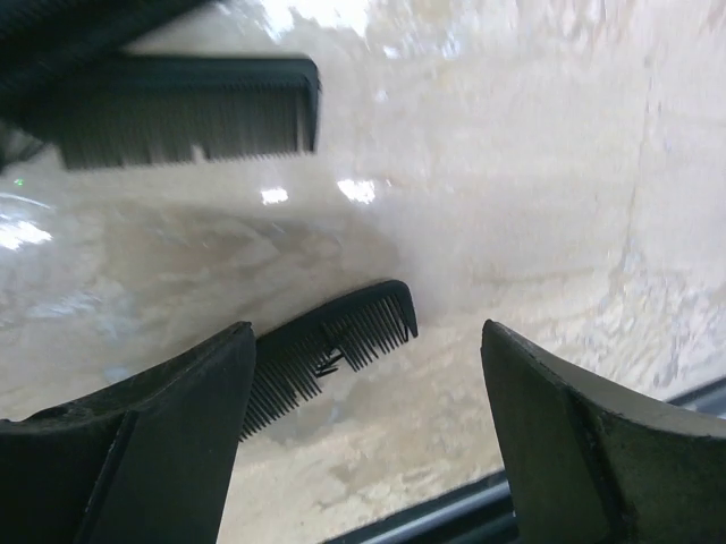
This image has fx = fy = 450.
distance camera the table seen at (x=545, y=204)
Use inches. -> ~7.3 in
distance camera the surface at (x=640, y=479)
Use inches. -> ~2.4 in
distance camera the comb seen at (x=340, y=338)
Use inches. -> ~6.7 in
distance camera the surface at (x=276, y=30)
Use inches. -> ~4.7 in
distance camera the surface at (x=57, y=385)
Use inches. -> ~5.3 in
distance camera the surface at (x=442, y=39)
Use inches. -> ~5.5 in
